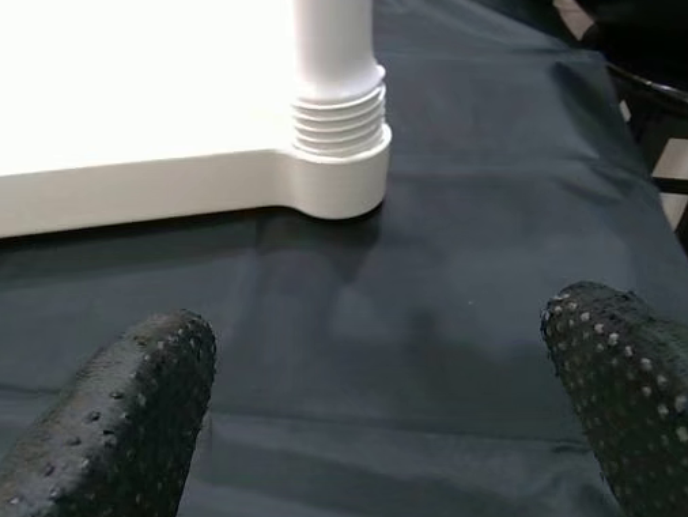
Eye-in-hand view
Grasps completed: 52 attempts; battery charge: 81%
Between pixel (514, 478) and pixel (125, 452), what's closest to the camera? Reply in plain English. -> Pixel (125, 452) sits closer.
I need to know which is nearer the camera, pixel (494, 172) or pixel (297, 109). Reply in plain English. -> pixel (297, 109)
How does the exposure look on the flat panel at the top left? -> Overexposed, with washed-out detail
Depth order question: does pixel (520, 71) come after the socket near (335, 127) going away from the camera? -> yes
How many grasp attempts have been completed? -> 52 grasp attempts have been completed.
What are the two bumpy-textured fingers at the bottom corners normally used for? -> Gripping and holding objects
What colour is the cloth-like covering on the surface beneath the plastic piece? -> Dark grey
